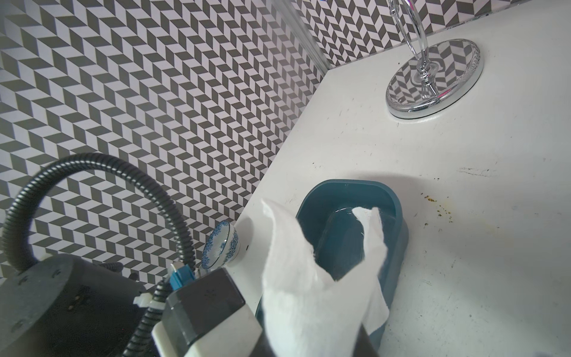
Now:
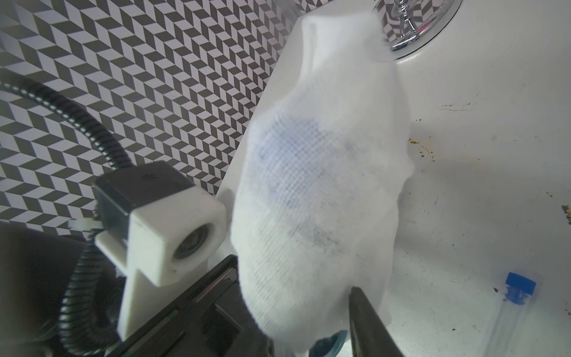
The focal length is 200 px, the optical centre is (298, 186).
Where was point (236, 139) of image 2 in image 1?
[261, 171]
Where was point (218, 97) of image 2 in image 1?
[249, 133]
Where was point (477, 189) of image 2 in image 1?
[496, 259]
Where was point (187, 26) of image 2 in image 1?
[232, 74]
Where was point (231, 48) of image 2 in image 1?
[266, 92]
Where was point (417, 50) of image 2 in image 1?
[438, 112]
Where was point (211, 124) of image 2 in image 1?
[240, 155]
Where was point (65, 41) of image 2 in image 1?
[137, 84]
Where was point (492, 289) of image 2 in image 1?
out of view
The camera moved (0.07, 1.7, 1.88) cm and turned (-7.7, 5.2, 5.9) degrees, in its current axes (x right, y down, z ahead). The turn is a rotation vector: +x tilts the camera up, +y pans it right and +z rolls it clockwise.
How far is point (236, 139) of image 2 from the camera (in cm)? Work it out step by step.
In image 1: (261, 171)
Lens distortion: small
Without the rotation = (261, 171) rotated by (7.7, -5.2, -5.9) degrees = (238, 148)
Disparity in y = 148 - 139 = 9 px, too small to triangulate
Estimated depth ≈ 62.5 cm
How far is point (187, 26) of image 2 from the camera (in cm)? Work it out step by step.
In image 1: (232, 74)
Lens distortion: small, but non-square pixels can throw off triangulation
Estimated depth ≈ 47.6 cm
